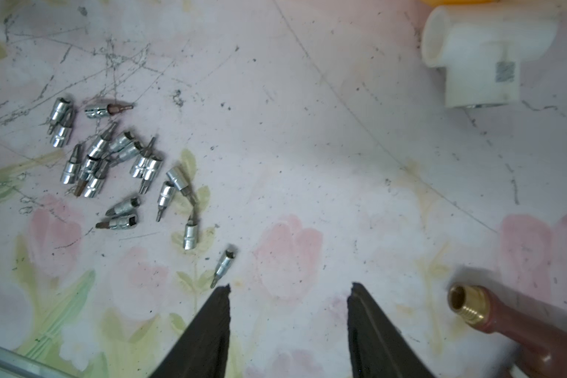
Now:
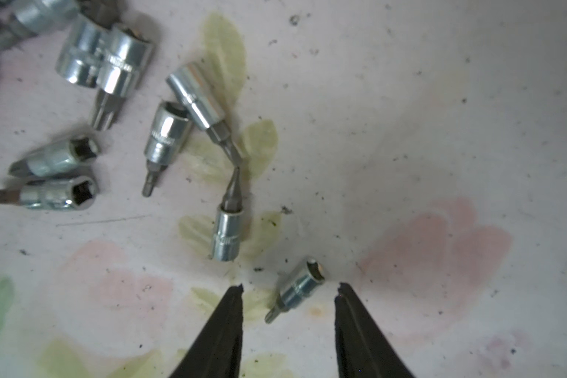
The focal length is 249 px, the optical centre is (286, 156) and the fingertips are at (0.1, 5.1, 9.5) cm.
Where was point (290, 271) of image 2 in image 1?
[221, 257]
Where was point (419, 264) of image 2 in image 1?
[282, 251]
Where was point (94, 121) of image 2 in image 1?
[140, 190]
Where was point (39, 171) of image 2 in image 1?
[118, 212]
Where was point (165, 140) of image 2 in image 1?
[165, 196]
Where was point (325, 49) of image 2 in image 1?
[224, 157]
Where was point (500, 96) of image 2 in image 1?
[294, 168]
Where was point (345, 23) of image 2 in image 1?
[230, 148]
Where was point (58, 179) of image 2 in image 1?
[124, 215]
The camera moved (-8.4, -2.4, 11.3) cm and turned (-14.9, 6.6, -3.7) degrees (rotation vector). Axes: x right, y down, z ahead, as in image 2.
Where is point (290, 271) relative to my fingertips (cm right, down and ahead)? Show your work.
In image 1: (221, 257)
Lens distortion: small
Without the rotation = (221, 257) rotated by (14.9, -6.6, 3.7) degrees = (190, 185)
Parallax in x = 190 - 290 = -100 px
Pixels from centre = 190 - 286 = -96 px
Depth = (focal length × move right - pixels from centre × move ahead) / parallax = (249 × (-8.4) - (-96) × 11.3) / (-100) = (-2091.6 - (-1084.8)) / (-100) = -1006.8 / (-100) = 10.1 cm
Right of the camera ≈ 0.2 cm
Down from the camera ≈ 4.4 cm
Offset = (right, down, depth) - fingertips = (0.2, 4.4, 10.1) - (0.1, 5.1, 9.5) = (0.1, -0.7, 0.6) cm
Is that point where the fingertips would close? maybe
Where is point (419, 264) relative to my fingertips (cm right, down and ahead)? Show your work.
In image 1: (282, 251)
Lens distortion: small
Without the rotation = (282, 251) rotated by (14.9, -6.6, 3.7) degrees = (250, 181)
Parallax in x = 250 - 419 = -169 px
Pixels from centre = 250 - 286 = -36 px
Depth = (focal length × move right - pixels from centre × move ahead) / parallax = (249 × (-8.4) - (-36) × 11.3) / (-169) = (-2091.6 - (-406.8)) / (-169) = -1684.8 / (-169) = 10.0 cm
Right of the camera ≈ 5.3 cm
Down from the camera ≈ 4.1 cm
Offset = (right, down, depth) - fingertips = (5.3, 4.1, 10.0) - (0.1, 5.1, 9.5) = (5.2, -1.0, 0.5) cm
Is that point where the fingertips would close? no
